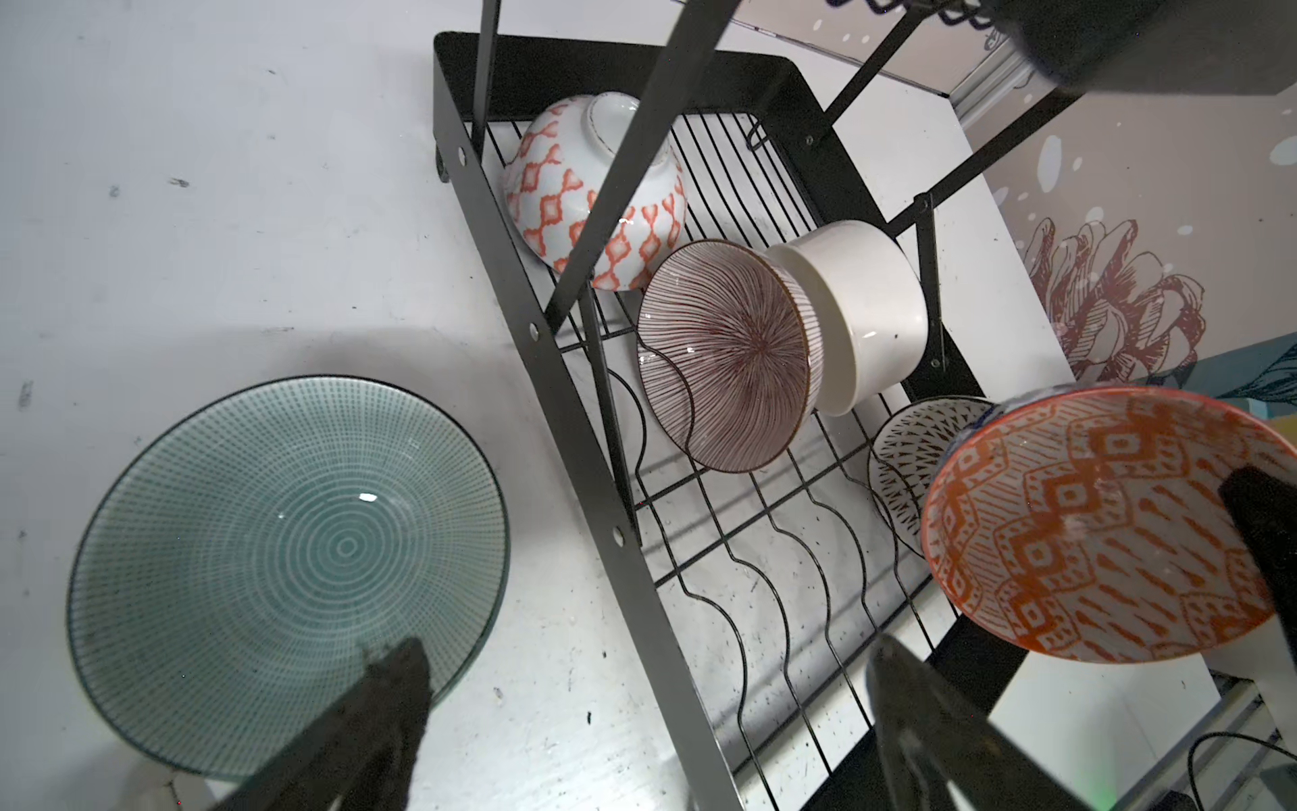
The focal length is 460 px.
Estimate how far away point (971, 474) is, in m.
0.220
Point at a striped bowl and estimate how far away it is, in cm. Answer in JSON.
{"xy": [727, 355], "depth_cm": 27.7}
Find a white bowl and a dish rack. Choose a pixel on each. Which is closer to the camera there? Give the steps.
White bowl: pixel (870, 316), depth ≈ 24.0 cm
Dish rack: pixel (561, 392), depth ≈ 20.7 cm
Comparison: 20.7 < 24.0
Closer: dish rack
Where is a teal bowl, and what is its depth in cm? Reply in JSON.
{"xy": [288, 555], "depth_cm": 17.7}
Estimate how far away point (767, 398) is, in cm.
25.7
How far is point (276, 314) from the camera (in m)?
0.224
